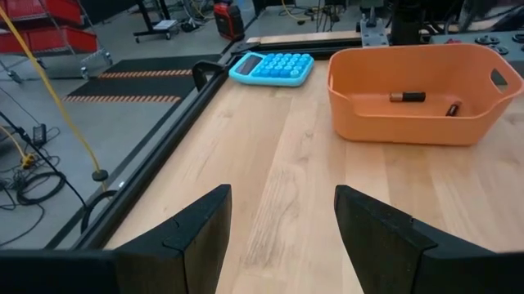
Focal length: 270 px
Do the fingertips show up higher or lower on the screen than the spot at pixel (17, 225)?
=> In the camera image, the fingertips appear higher than the spot at pixel (17, 225).
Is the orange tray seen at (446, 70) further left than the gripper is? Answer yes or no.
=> no
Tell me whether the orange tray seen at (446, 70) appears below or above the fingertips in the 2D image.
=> The orange tray seen at (446, 70) appears above the fingertips in the 2D image.
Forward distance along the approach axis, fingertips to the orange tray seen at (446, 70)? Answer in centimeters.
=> 30 centimeters from the fingertips.
